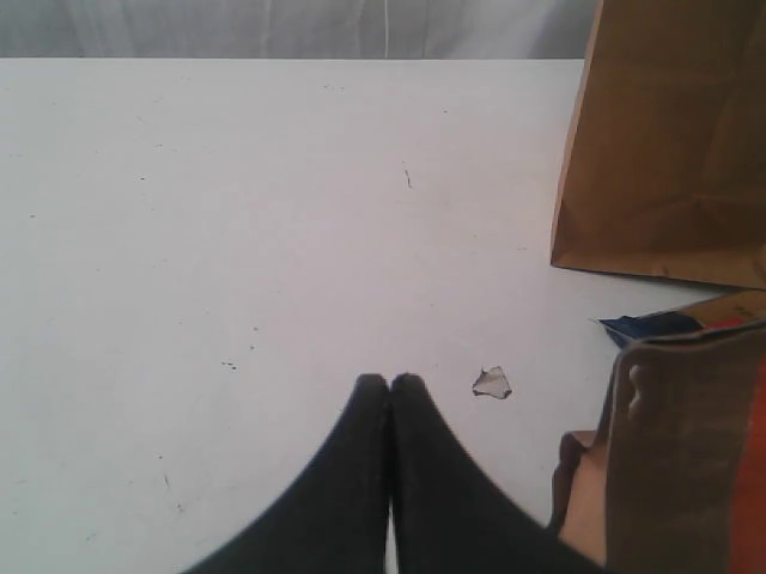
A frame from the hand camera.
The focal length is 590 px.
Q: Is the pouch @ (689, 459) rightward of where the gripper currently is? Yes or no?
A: Yes
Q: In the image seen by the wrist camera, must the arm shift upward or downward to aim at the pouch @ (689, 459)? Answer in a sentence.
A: To aim directly at the pouch @ (689, 459), the end effector must shift, in its own camera frame, down.
